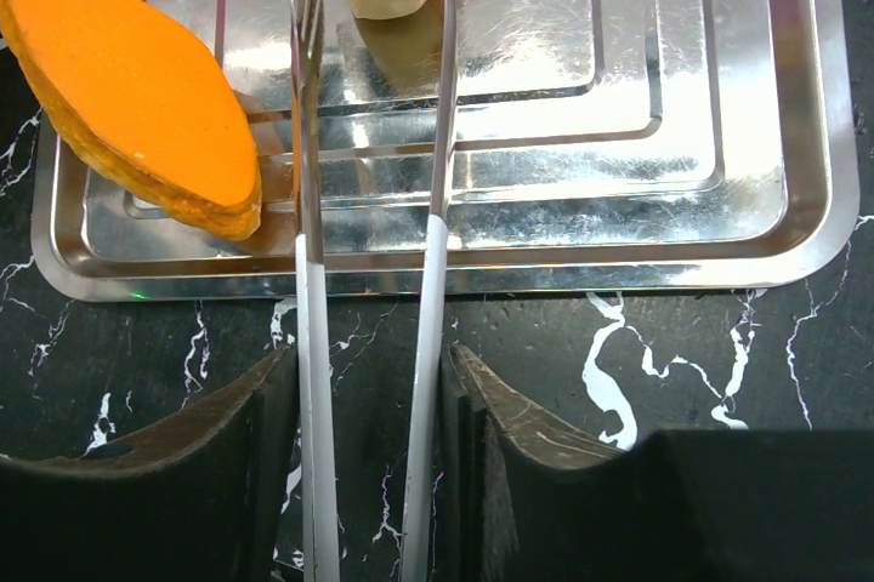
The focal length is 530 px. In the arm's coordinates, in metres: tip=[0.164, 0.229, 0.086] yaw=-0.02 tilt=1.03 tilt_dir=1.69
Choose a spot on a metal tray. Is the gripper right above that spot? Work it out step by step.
Metal tray: pixel (653, 170)
Where the gripper would land: (414, 361)
Offset right in the image ≈ 0.099 m
Offset up in the image ≈ 0.076 m
Image right, in the arm's axes = (cos(yaw), sin(yaw)) = (cos(-0.02), sin(-0.02)) = (1.000, -0.020)
Image up, in the arm's axes = (-sin(yaw), cos(yaw)) = (0.020, 1.000)
Move = offset right × image right + offset up × image up = 0.099 × (1.000, -0.020) + 0.076 × (0.020, 1.000) = (0.101, 0.074) m
Goal = tip + move = (0.164, 0.229) + (0.101, 0.074) = (0.265, 0.303) m
Length of the move = √(0.101² + 0.074²) = 0.125 m
Lined up (within 0.02 m)? 0.125 ≥ 0.02, so no
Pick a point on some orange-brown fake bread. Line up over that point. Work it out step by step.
Orange-brown fake bread: pixel (124, 75)
Where the gripper would land: (414, 361)
Offset right in the image ≈ -0.101 m
Offset up in the image ≈ 0.110 m
Image right, in the arm's axes = (cos(yaw), sin(yaw)) = (cos(-0.02), sin(-0.02)) = (1.000, -0.020)
Image up, in the arm's axes = (-sin(yaw), cos(yaw)) = (0.020, 1.000)
Move = offset right × image right + offset up × image up = -0.101 × (1.000, -0.020) + 0.110 × (0.020, 1.000) = (-0.099, 0.112) m
Goal = tip + move = (0.164, 0.229) + (-0.099, 0.112) = (0.065, 0.341) m
Length of the move = √((-0.099)² + 0.112²) = 0.149 m
Lined up already (within 0.02 m)? 0.149 ≥ 0.02, so no
